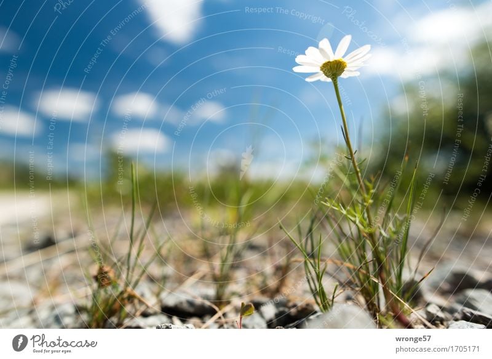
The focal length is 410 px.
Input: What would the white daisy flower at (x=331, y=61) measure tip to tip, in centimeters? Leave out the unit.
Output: 3.4
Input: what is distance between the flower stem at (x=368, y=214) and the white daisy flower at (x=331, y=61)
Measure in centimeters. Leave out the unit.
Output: 6.8
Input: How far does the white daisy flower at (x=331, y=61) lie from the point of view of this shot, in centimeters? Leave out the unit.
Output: 17.4
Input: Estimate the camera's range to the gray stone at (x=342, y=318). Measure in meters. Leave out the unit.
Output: 0.190
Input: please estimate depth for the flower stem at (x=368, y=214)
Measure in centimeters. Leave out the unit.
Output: 17.6
